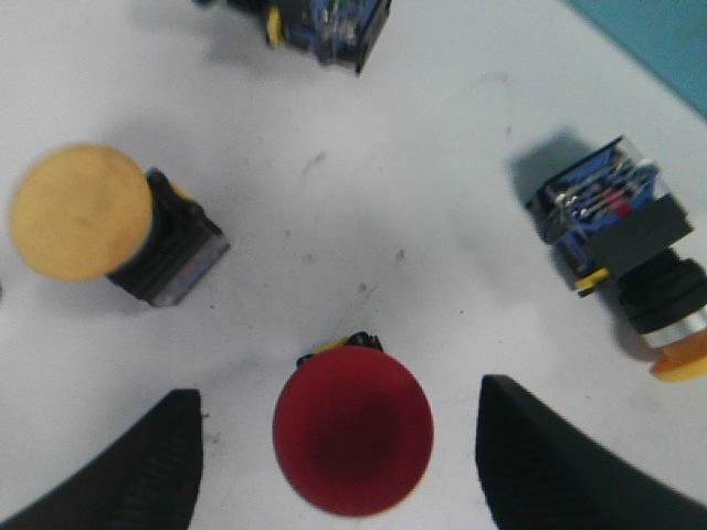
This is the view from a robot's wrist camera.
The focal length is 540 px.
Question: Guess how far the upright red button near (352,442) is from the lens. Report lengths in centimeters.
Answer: 12.8

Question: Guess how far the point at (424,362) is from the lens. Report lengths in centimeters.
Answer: 20.3

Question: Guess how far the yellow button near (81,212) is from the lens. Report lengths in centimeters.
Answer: 14.1

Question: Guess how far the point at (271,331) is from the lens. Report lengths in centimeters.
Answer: 20.8

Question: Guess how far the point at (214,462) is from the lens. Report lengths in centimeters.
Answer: 20.0

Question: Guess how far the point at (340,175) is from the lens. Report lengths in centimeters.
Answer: 21.7

